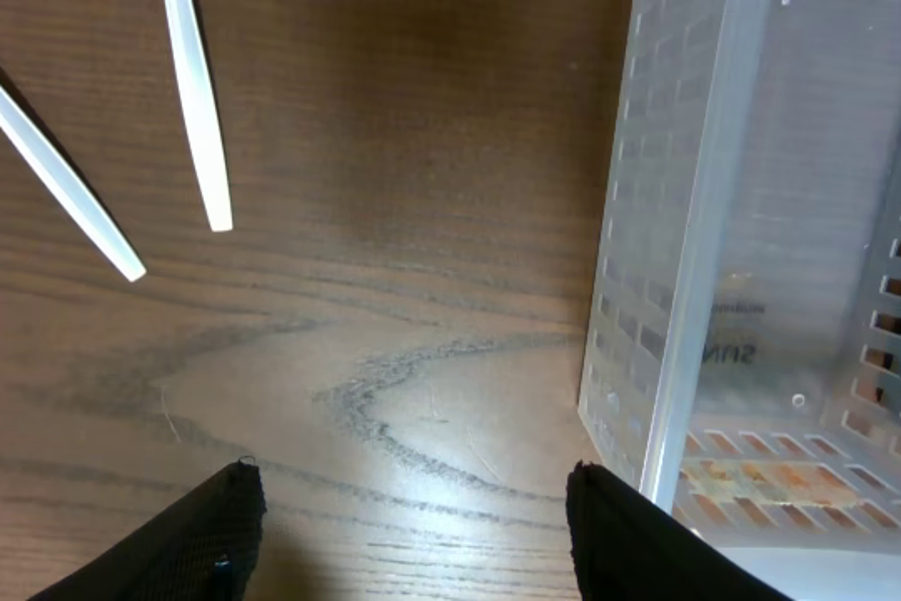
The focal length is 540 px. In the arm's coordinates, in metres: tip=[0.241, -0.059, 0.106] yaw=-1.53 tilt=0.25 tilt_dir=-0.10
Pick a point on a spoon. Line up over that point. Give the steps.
Spoon: at (84, 211)
Where the gripper would land: (397, 325)
Gap right in the picture ≈ -0.115 m
Gap up in the picture ≈ 0.044 m
Picture right, in the arm's axes = (cos(yaw), sin(yaw)) = (cos(-1.53), sin(-1.53)) = (0.041, -0.999)
Picture up, in the arm's axes = (-sin(yaw), cos(yaw)) = (0.999, 0.041)
Move = gap right · picture right + gap up · picture up = -0.115 · (0.041, -0.999) + 0.044 · (0.999, 0.041) = (0.039, 0.117) m
Target = tip + move = (0.241, -0.059) + (0.039, 0.117) = (0.280, 0.058) m
Distance to move = √(0.039² + 0.117²) = 0.123 m
Already lined up (within 0.02 m)? 0.123 ≥ 0.02, so no
